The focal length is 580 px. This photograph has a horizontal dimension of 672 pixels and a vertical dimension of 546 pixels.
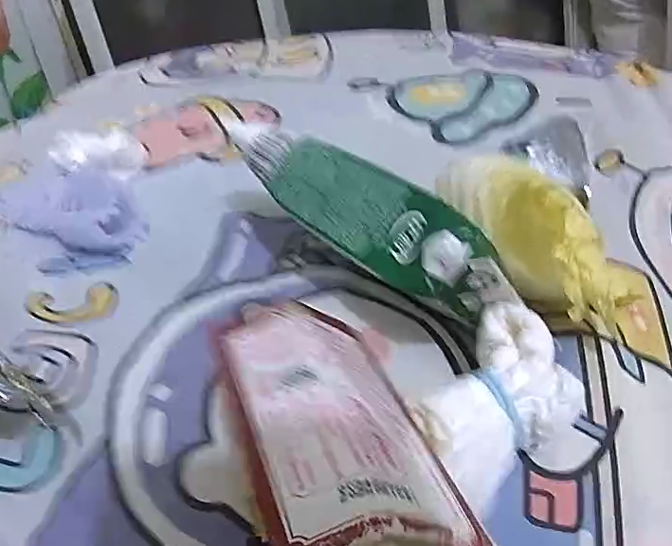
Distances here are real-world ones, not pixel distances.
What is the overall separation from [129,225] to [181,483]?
0.675 ft

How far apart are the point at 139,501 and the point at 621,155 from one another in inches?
14.54

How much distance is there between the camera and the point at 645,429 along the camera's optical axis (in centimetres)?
19.2

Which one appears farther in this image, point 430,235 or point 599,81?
point 599,81

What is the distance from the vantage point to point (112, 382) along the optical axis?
0.245 meters

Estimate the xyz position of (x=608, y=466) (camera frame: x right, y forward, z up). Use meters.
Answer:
(0.098, 0.182, -0.063)

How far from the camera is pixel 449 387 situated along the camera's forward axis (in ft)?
0.613

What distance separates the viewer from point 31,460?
210 mm

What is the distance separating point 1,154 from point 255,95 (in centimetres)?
28.1

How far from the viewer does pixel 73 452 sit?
0.212 m

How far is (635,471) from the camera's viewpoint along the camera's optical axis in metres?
0.178

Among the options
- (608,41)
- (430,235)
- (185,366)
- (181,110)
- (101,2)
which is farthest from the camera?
(608,41)

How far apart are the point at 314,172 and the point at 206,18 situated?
134.9 centimetres

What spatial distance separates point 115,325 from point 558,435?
21.2 centimetres

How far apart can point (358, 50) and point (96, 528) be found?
22.91 inches

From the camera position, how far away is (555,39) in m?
1.701

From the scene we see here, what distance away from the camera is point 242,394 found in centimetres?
15.7

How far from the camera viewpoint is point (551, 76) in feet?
1.697

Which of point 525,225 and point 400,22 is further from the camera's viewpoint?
point 400,22

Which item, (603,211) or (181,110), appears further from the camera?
(181,110)

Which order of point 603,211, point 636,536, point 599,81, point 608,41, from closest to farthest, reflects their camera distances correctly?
point 636,536 → point 603,211 → point 599,81 → point 608,41

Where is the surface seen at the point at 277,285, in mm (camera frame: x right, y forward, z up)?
(-29, 289, -6)

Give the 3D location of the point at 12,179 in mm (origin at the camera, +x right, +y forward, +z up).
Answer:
(-297, 486, 102)
